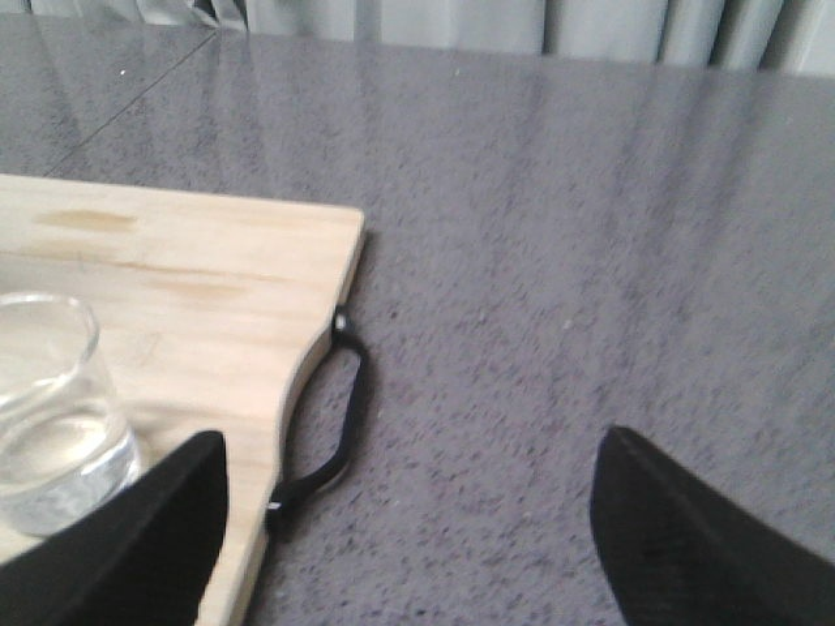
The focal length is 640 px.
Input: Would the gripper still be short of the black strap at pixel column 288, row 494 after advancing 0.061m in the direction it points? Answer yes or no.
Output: yes
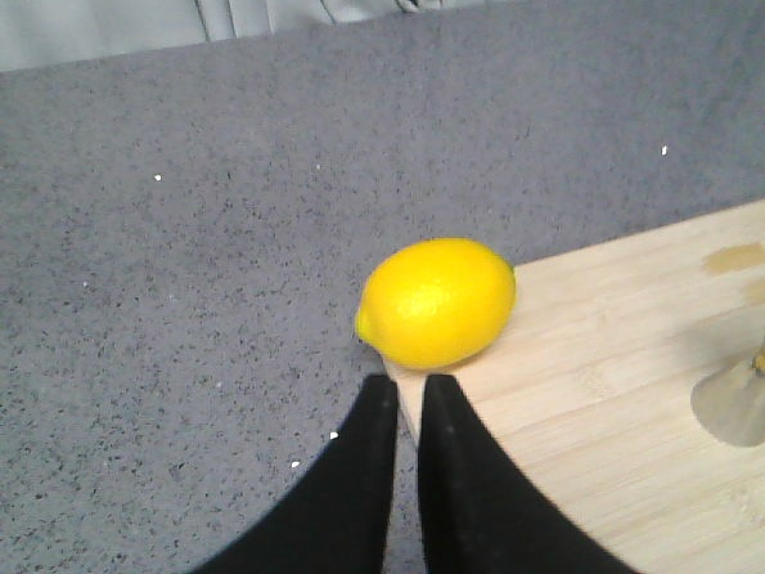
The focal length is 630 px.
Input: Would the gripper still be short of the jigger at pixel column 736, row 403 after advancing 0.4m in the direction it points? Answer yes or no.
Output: no
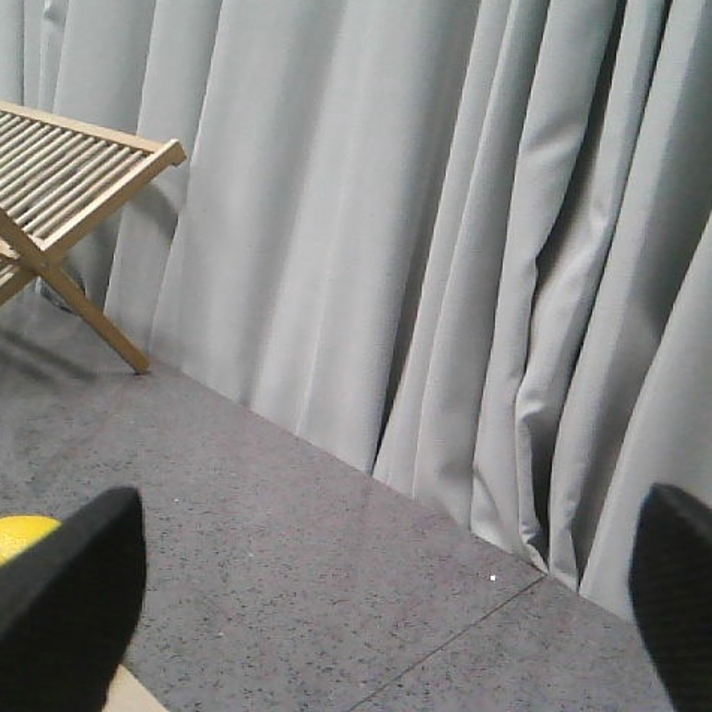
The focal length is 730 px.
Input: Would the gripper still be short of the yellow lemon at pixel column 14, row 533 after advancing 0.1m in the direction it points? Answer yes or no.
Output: yes
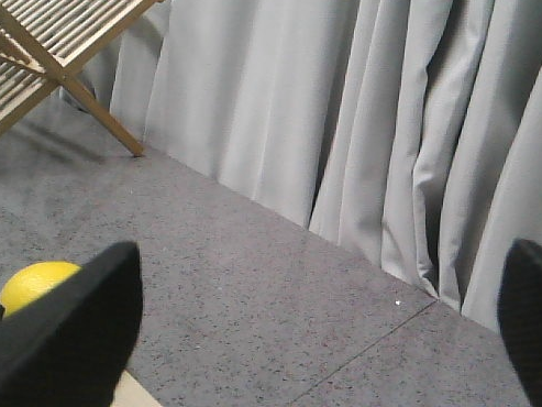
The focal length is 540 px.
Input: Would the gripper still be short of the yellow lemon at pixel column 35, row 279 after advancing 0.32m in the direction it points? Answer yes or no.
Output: no
